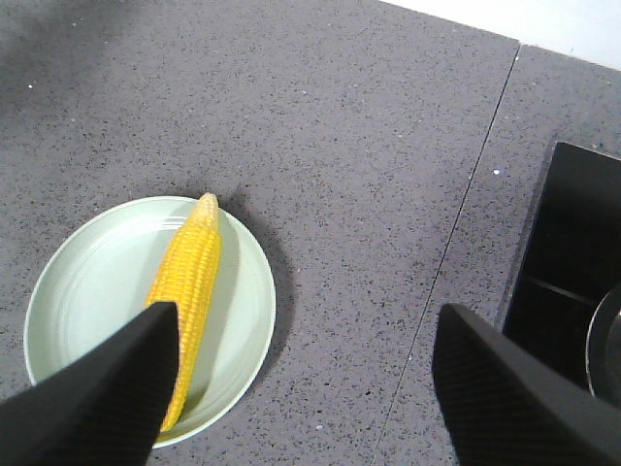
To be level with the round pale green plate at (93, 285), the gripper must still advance 256 mm.
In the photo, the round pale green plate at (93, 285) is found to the left of the gripper.
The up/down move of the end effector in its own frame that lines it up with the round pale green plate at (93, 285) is 128 mm down.
